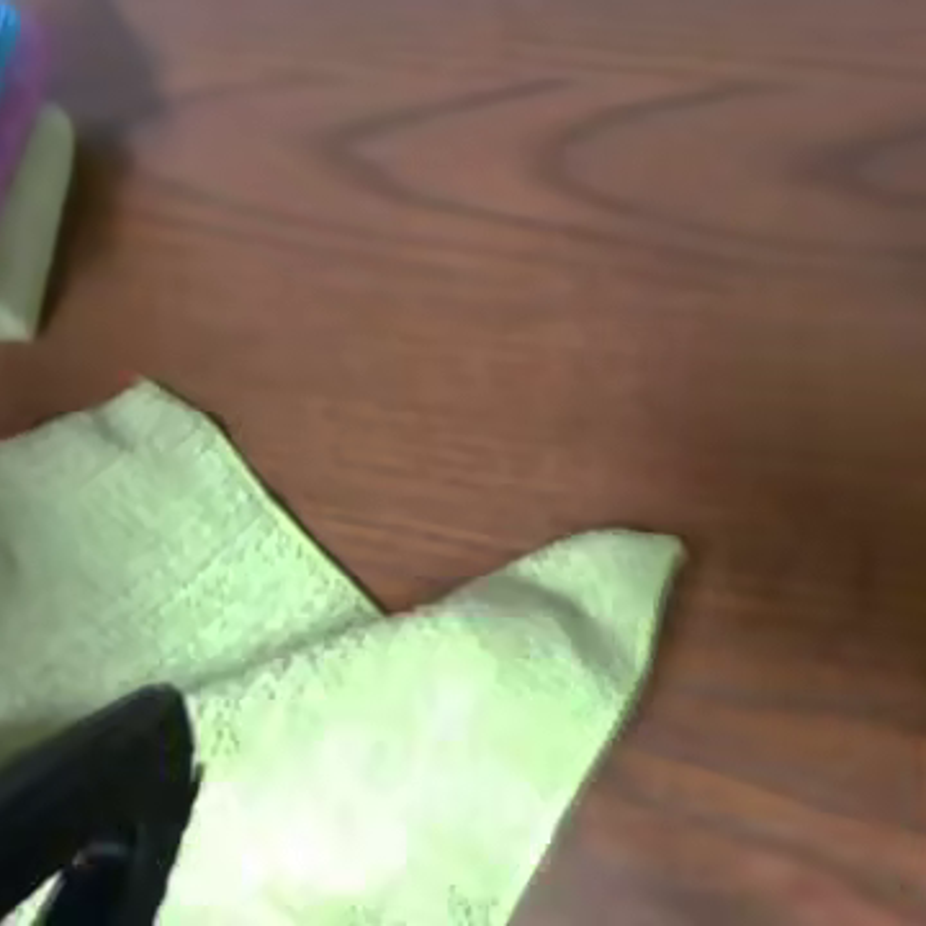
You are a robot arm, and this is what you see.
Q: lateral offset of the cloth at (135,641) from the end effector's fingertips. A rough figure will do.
14 cm to the left.
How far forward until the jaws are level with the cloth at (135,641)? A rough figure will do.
15 cm.
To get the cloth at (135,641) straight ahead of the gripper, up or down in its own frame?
Down.
